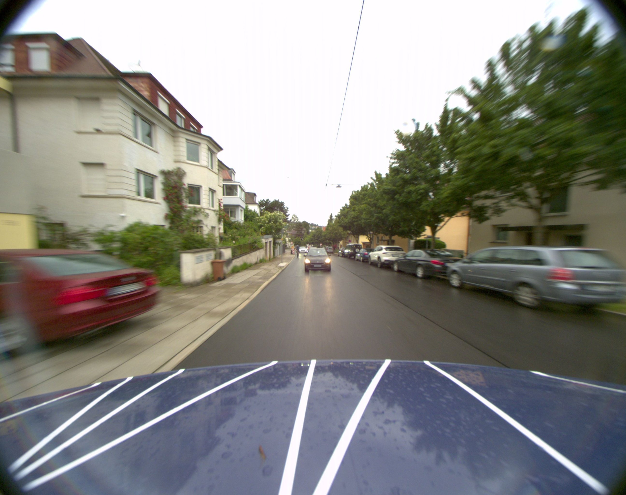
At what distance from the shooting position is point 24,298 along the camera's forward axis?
2840 mm

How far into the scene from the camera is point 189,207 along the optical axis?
15.6 meters

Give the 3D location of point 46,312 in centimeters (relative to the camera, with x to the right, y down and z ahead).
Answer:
(-338, 79, 278)

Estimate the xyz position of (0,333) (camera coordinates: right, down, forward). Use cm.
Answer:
(-392, 104, 274)

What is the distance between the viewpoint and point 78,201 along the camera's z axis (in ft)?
35.3

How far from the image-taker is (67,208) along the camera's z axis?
10.8 metres

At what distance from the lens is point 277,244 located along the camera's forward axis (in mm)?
27499

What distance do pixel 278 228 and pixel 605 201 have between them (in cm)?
2372

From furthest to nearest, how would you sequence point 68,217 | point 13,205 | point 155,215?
point 155,215, point 68,217, point 13,205

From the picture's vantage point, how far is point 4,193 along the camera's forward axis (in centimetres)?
556

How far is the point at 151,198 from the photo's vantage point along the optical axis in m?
13.1

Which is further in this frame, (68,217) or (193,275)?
(68,217)

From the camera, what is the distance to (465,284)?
7835 mm

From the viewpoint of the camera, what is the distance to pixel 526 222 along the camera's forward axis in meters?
11.9

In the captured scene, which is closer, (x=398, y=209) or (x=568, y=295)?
(x=568, y=295)

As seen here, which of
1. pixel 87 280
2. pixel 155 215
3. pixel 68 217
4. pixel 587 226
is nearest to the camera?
pixel 87 280

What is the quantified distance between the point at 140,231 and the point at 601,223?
808 inches

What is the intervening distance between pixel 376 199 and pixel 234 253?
1370 cm

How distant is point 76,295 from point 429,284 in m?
11.1

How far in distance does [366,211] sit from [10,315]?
23511 millimetres

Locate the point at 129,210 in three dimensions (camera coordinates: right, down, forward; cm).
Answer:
(-945, -199, 1123)

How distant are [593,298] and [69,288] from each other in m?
9.74

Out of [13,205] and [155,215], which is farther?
[155,215]
